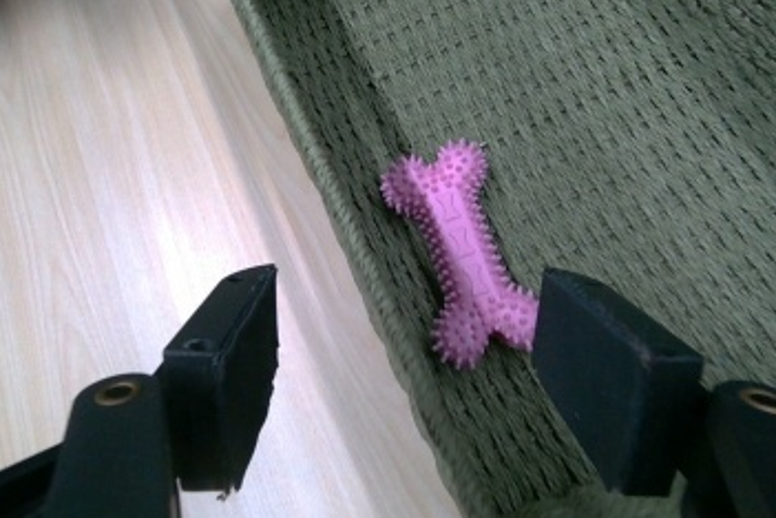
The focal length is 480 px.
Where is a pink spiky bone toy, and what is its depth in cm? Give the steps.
Position in the image: (460, 257)
Edges: (432, 163), (490, 337)
Size in the image = sqrt((490 - 432)^2 + (337 - 163)^2) = 183 px
True size: about 9.6 cm
Distance = focal length * true size / size in the image = 480 * 9.6 / 183 = 25.2 cm
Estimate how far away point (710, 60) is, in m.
0.28
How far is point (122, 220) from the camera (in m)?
0.31
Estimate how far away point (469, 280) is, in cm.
23.8
